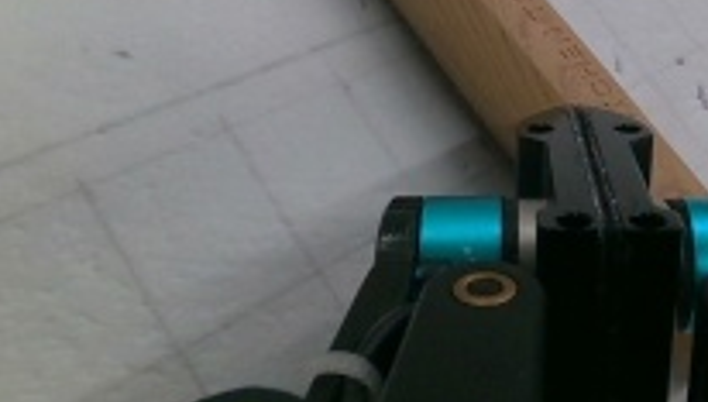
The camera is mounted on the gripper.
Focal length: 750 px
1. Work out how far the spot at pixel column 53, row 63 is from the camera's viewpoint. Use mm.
about 106 mm
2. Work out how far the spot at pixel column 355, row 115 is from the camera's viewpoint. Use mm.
about 116 mm
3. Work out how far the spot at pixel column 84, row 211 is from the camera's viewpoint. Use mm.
about 99 mm
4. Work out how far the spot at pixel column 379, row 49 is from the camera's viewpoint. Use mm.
about 123 mm
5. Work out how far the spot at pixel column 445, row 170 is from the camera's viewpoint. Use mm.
about 117 mm
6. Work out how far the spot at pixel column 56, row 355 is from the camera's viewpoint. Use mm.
about 92 mm
